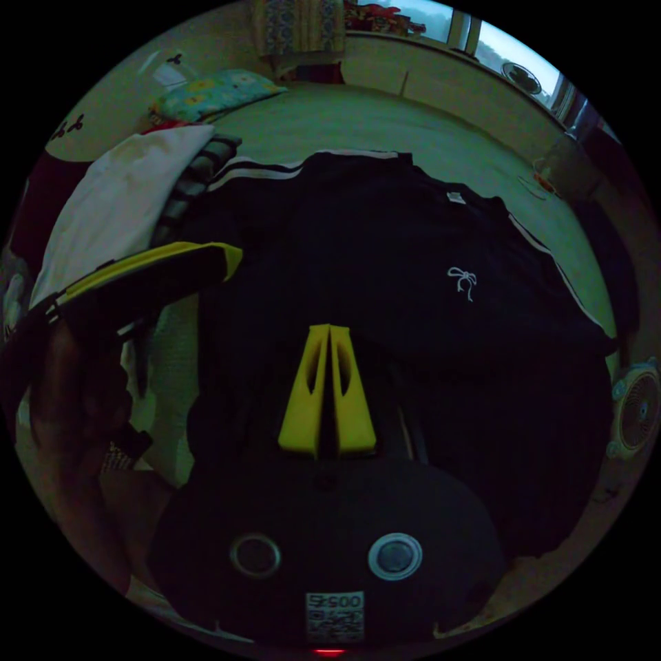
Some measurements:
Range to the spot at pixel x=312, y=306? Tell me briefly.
Roughly 18.9 cm.
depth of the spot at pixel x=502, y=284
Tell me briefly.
It's roughly 20.3 cm from the lens.
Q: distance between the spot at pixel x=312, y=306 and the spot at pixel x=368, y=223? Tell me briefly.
Roughly 12.9 cm.
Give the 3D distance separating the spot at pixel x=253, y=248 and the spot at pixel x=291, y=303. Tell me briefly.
Close to 8.7 cm.
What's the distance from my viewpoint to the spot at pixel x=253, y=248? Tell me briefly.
It's 20.4 cm away.
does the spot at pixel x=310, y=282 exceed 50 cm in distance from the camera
no
